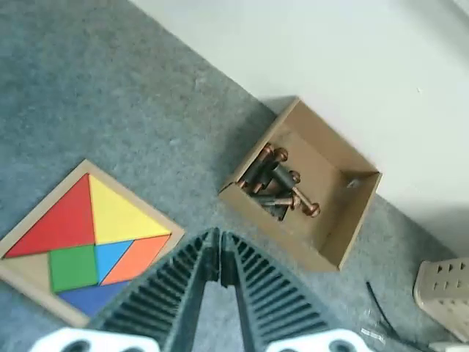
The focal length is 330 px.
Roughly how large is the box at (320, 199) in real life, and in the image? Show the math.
True size ~ 15.6 cm
Opposite edges: (255, 145), (357, 230)
Size in the image = sqrt((357 - 255)**2 + (230 - 145)**2) = 133 px
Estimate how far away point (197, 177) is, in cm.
37.7
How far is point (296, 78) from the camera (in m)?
0.407
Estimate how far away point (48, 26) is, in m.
0.362
